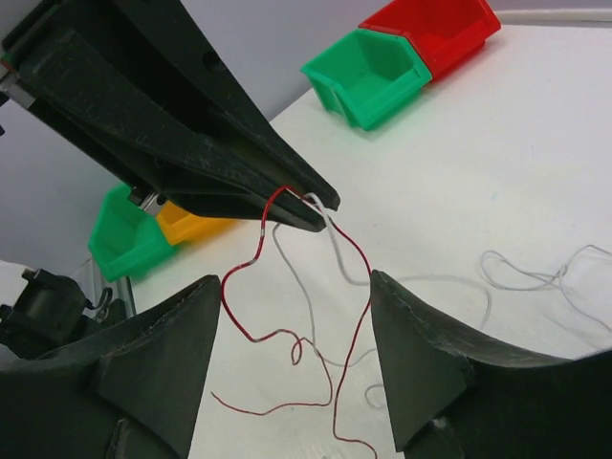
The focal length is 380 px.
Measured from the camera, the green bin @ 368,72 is 25.6 inches away.
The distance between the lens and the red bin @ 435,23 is 24.5 inches.
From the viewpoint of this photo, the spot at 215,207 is 7.7 inches away.
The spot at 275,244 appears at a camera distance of 18.9 inches.
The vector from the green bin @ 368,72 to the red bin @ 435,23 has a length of 5.2 inches.
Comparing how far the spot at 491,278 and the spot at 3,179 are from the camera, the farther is the spot at 3,179.
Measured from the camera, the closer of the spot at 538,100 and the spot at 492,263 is the spot at 492,263.
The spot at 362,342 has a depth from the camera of 13.3 inches.
